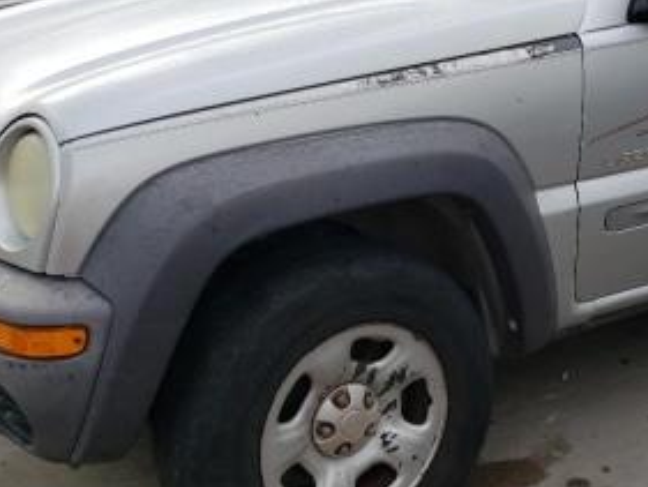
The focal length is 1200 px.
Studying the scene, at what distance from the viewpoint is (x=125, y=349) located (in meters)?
2.40

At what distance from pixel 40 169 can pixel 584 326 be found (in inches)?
55.9

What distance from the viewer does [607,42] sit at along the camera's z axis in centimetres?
284

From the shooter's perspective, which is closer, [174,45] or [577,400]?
[174,45]

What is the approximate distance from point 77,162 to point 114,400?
468 millimetres

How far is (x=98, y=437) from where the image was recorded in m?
2.47

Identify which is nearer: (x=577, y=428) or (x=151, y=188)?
(x=151, y=188)

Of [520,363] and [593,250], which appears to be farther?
[520,363]

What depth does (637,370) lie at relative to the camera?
3833mm

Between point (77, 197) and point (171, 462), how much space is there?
581mm

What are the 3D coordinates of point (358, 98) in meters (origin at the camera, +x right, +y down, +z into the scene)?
(0.07, -0.31, 2.59)

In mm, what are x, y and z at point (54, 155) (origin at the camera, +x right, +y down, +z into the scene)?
(-521, -173, 2421)

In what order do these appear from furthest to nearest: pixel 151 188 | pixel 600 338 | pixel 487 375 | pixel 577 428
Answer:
pixel 600 338
pixel 577 428
pixel 487 375
pixel 151 188

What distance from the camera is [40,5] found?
348cm

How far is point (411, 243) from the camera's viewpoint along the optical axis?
2971 millimetres

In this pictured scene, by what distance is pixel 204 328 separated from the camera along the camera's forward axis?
2534 mm

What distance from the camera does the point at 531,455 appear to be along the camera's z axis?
10.9 ft

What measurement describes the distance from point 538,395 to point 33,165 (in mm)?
1831

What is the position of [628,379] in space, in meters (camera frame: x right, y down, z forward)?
(0.96, 0.43, 3.77)

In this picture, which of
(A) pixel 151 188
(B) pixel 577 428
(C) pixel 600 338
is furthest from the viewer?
(C) pixel 600 338

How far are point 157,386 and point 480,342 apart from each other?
2.50 feet

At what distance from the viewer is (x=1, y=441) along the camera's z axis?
3.62m

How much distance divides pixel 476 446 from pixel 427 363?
0.28 meters
